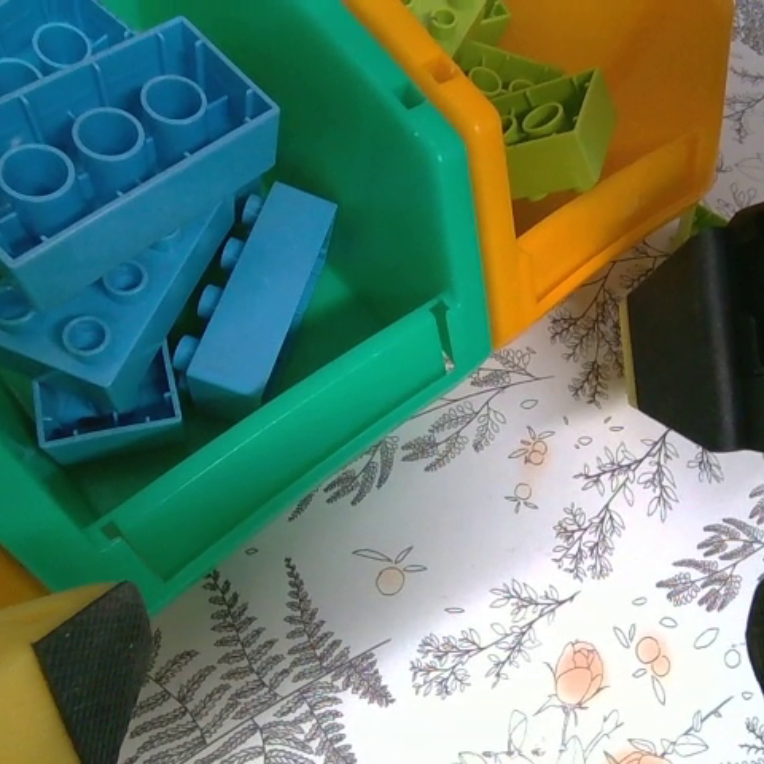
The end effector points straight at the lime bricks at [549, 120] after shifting 1.3 in right and 2.4 in up.
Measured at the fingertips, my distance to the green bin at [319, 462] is 2.7 in.
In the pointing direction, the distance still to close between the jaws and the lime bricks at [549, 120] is 5.4 in.
